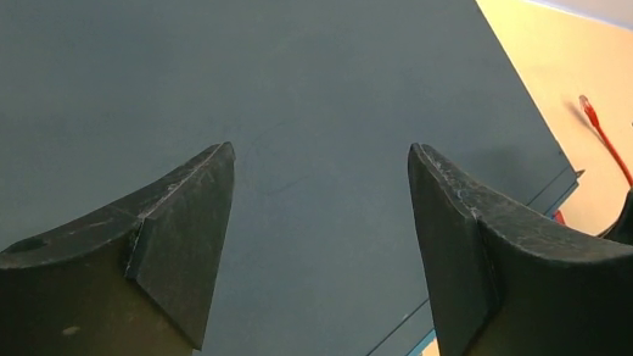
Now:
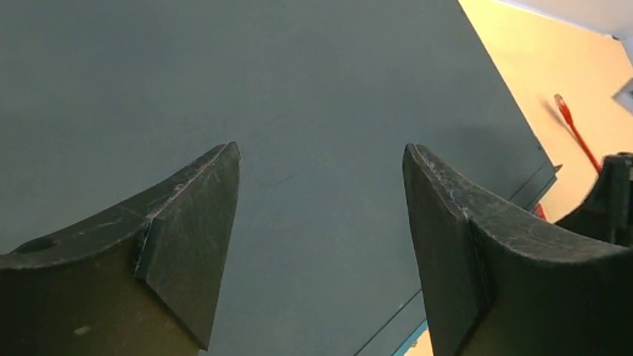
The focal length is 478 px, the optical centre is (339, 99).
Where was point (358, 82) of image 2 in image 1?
[366, 86]
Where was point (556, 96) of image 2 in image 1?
[582, 98]
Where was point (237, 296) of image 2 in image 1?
[233, 305]
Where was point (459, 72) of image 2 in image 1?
[474, 74]
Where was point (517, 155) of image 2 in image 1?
[536, 160]
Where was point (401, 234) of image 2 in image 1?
[407, 243]
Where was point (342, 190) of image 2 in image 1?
[346, 198]
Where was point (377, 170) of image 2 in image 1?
[384, 176]
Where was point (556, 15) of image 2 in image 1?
[584, 12]
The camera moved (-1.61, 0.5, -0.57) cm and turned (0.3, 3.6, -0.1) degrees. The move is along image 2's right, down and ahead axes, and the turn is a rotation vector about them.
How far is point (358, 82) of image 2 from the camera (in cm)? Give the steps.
In image 1: (366, 86)
Lens distortion: small
With the camera's turn undone = (366, 86) rotated by (-0.3, -3.6, 0.1) degrees = (336, 89)
Disparity in x = 336 − 358 = -22 px
Pixels from centre = 336 − 339 = -3 px
Depth = (focal length × move right − pixels from centre × move ahead) / disparity = (478 × (-1.61) − (-3) × (-0.57)) / (-22) = (-769.58 − 1.71) / (-22) = -771.29 / (-22) = 35.1 cm
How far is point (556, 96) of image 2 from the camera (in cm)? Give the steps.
In image 1: (582, 98)
Lens distortion: small
With the camera's turn undone = (582, 98) rotated by (-0.3, -3.6, 0.1) degrees = (545, 101)
Disparity in x = 545 − 556 = -11 px
Pixels from centre = 545 − 339 = 206 px
Depth = (focal length × move right − pixels from centre × move ahead) / disparity = (478 × (-1.61) − 206 × (-0.57)) / (-11) = (-769.58 − (-117.42)) / (-11) = -652.16 / (-11) = 59.3 cm
